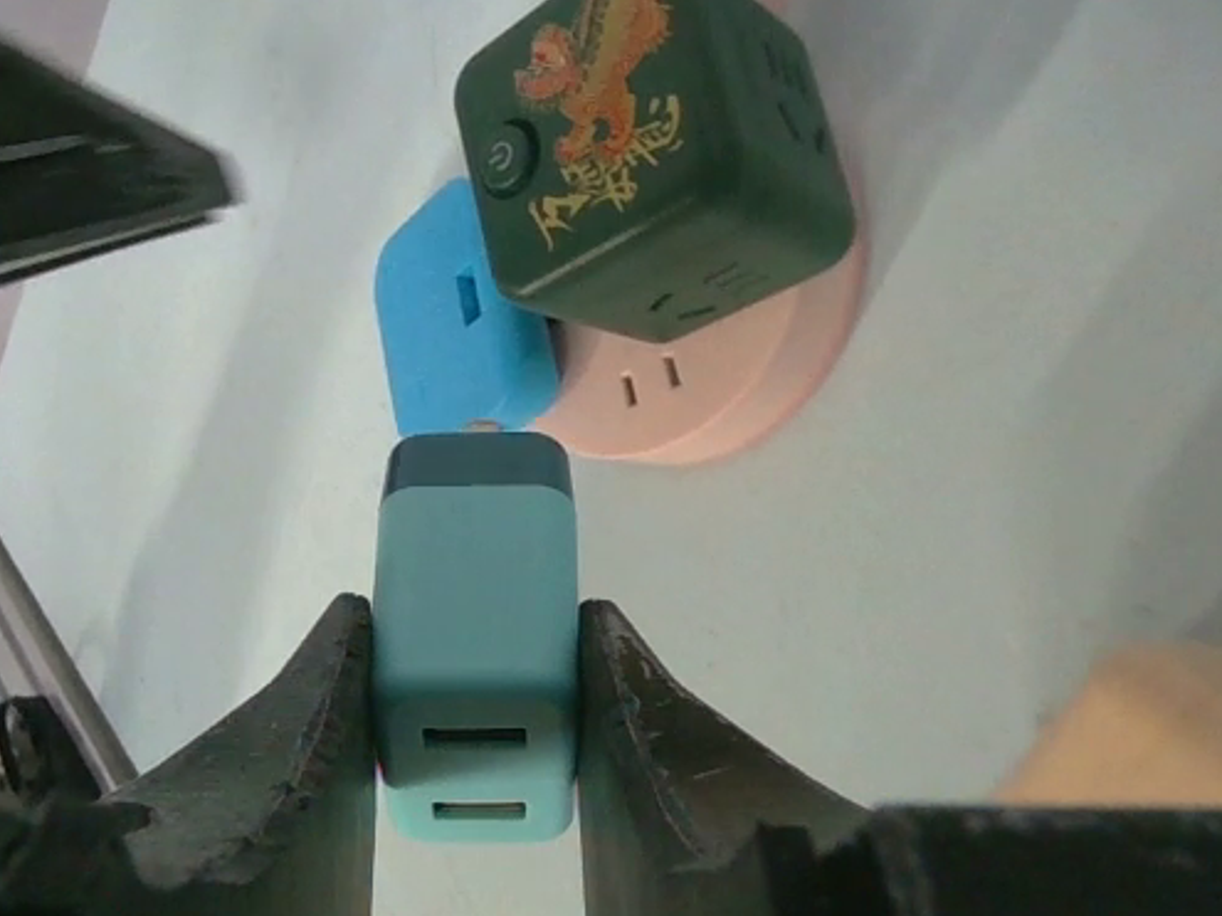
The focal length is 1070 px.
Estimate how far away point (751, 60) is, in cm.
19.6
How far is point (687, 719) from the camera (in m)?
0.099
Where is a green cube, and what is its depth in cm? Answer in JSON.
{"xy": [640, 112], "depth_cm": 18.8}
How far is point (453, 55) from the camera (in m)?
0.344
